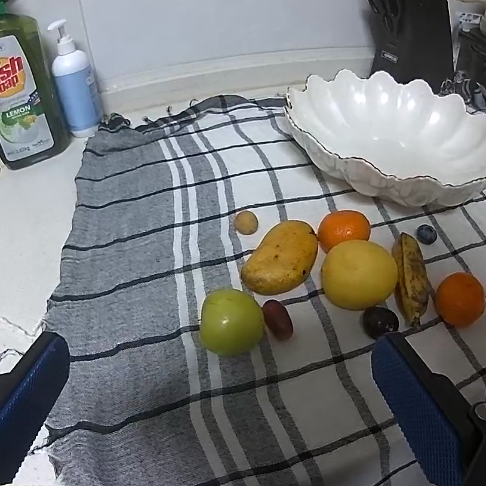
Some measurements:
(1) Would the knife block at pixel (413,28) appear on the right or left if this photo were shown unmirrored?
Solution: Right.
(2) To slide the knife block at pixel (413,28) away from the centre of the photo, which side of it should you push on, right or left?
Solution: Left.
(3) Would the pump bottle at pixel (74,88) have to move rightward in the image to sit directly above or below the spotted banana?
Solution: Yes.
(4) Swinging the camera left or right would put the empty white scalloped bowl at pixel (398,135) farther from the centre of view. Which is it?
Solution: Left.
(5) Rotate the picture so its left edge becomes the top. Is the pump bottle at pixel (74,88) now above or below the blueberry?
Solution: Above.
